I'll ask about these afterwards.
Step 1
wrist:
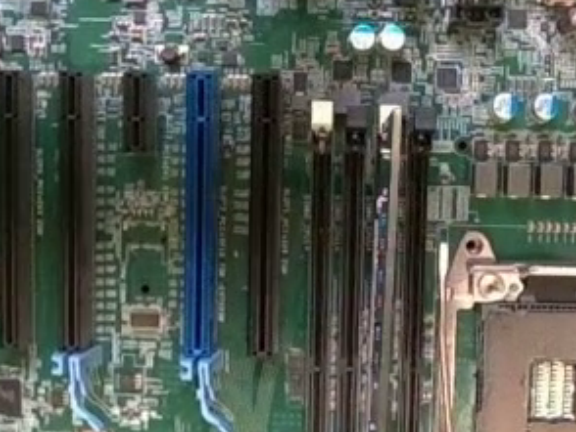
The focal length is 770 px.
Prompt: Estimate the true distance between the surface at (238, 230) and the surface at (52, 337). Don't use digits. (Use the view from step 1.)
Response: seven centimetres

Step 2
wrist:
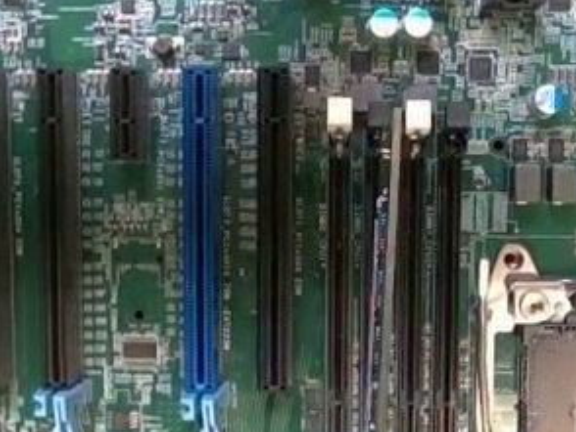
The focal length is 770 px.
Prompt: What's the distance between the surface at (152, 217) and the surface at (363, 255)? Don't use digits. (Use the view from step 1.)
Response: seven centimetres

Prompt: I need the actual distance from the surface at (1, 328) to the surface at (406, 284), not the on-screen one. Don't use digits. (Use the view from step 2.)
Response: twelve centimetres

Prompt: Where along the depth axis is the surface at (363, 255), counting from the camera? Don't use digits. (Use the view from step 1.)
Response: twenty-five centimetres

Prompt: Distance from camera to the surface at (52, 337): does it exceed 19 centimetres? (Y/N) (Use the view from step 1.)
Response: Y

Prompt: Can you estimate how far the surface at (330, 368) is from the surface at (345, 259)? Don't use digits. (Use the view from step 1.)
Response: four centimetres

